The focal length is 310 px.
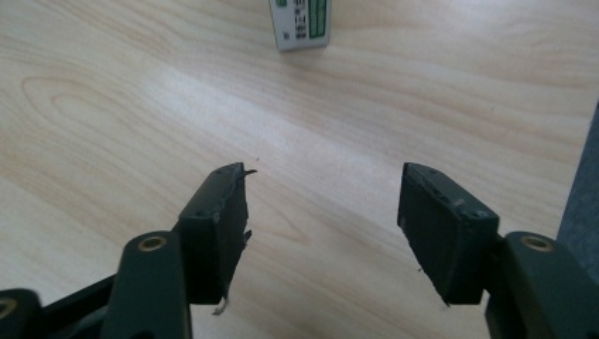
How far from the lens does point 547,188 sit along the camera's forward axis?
0.470 ft

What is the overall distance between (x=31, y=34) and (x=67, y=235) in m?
0.12

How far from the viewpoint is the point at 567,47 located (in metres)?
0.16

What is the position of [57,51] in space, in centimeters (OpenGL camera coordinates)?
(-13.5, 6.6, -17.0)

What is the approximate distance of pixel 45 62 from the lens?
168mm

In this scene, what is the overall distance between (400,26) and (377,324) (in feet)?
0.50

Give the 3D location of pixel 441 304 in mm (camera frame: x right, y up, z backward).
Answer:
(61, -58, -131)

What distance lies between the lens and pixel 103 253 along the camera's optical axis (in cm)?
14.0

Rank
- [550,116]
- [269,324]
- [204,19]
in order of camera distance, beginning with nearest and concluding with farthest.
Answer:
[269,324], [550,116], [204,19]

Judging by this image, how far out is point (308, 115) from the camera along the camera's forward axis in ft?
0.51

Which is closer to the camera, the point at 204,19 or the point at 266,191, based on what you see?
the point at 266,191

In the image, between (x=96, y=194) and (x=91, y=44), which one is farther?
(x=91, y=44)

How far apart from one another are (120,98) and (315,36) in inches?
4.22

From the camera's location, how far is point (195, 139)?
0.15 m

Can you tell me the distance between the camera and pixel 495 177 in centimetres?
14.5

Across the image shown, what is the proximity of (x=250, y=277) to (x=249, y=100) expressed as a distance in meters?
0.09

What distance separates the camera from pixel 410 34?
0.548 ft

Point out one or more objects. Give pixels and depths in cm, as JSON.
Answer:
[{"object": "box", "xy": [300, 24], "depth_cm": 14.8}]
